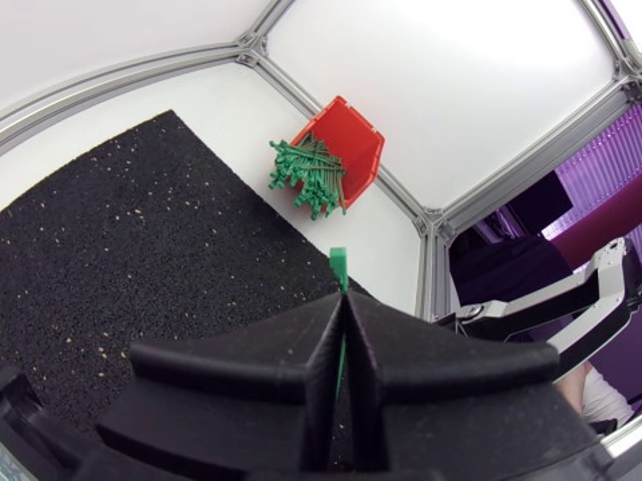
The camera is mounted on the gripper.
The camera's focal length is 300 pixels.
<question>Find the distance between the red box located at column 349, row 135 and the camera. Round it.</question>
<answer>approximately 63 centimetres</answer>
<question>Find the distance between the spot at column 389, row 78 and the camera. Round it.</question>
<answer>approximately 64 centimetres</answer>
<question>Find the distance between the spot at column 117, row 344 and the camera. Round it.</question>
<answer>approximately 23 centimetres</answer>
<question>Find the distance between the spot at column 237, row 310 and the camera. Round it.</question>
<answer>approximately 34 centimetres</answer>
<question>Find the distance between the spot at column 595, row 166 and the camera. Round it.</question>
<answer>approximately 188 centimetres</answer>
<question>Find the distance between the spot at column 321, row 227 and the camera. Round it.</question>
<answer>approximately 54 centimetres</answer>
